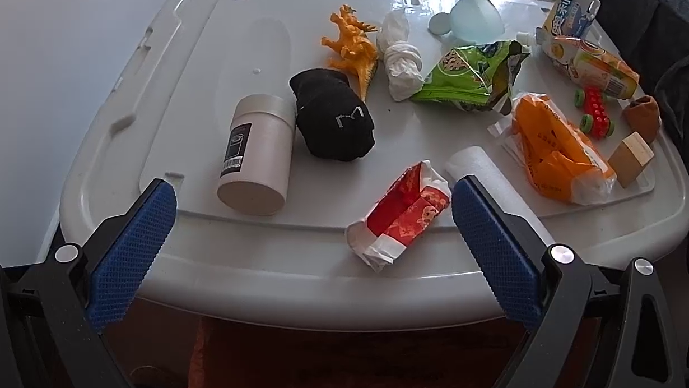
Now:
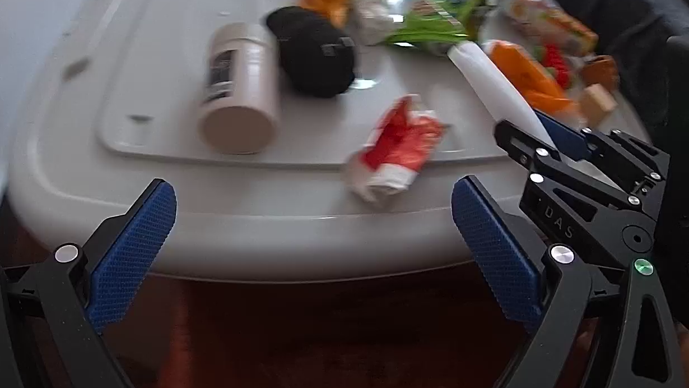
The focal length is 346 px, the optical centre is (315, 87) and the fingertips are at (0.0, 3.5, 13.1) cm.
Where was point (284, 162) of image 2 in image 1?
[295, 224]
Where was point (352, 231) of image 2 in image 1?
[347, 291]
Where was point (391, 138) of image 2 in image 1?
[400, 205]
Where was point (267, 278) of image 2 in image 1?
[268, 322]
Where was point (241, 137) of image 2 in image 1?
[252, 204]
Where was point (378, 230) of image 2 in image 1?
[373, 292]
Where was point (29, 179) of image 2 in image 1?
[80, 226]
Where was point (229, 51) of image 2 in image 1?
[246, 125]
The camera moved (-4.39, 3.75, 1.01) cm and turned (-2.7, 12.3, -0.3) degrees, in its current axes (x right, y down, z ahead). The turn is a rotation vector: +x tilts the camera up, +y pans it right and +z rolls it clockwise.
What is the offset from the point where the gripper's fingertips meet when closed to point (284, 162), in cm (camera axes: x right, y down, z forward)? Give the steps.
In image 1: (295, 224)
Lens distortion: small
Without the rotation = (295, 224) rotated by (2.7, -12.3, 0.3) degrees = (219, 210)
Parallax in x = 219 - 284 = -65 px
Pixels from centre = 219 - 315 = -96 px
Depth = (focal length * move right - pixels from centre * move ahead) / parallax = (346 * (-4.39) - (-96) * 1.01) / (-65) = (-1518.94 - (-96.96)) / (-65) = -1421.98 / (-65) = 21.9 cm
Right of the camera = (x - centre x) * depth / focal length = (284 - 315) * 21.9 / 346 = -2.0 cm
Down from the camera = (y - centre y) * depth / focal length = (162 - 87) * 21.9 / 346 = 4.7 cm
From the fingertips = (right, down, depth) - fingertips = (-2.0, 4.7, 21.9) - (0.0, 3.5, 13.1) = (-2.0, 1.2, 8.8) cm
Would the fingertips close on that exact spot? no
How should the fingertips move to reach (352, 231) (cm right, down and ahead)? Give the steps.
In image 1: (347, 291)
Lens distortion: significant, but it mostly cancels in the depth
Without the rotation = (347, 291) rotated by (2.7, -12.3, 0.3) degrees = (272, 270)
Parallax in x = 272 - 352 = -80 px
Pixels from centre = 272 - 315 = -43 px
Depth = (focal length * move right - pixels from centre * move ahead) / parallax = (346 * (-4.39) - (-43) * 1.01) / (-80) = (-1518.94 - (-43.43)) / (-80) = -1475.51 / (-80) = 18.4 cm
Right of the camera ~ 2.1 cm
Down from the camera ~ 8.2 cm
From the fingertips = (right, down, depth) - fingertips = (2.1, 8.2, 18.4) - (0.0, 3.5, 13.1) = (2.1, 4.7, 5.3) cm
Would the fingertips close on that exact spot? no
